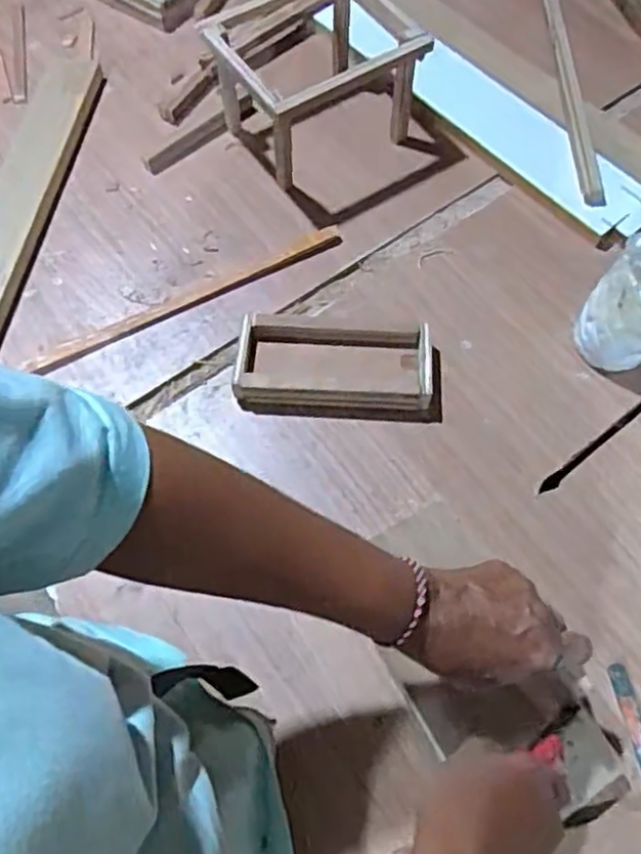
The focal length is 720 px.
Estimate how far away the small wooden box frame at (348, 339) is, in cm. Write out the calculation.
Endpoints: (235, 363), (434, 363)
Actual size ≈ 16.6 cm
Size in pixels = 434 − 235 = 199 px
Distance from the camera = focal length × actual size / size in pixels = 720 × 16.6 / 199 = 60.1 cm
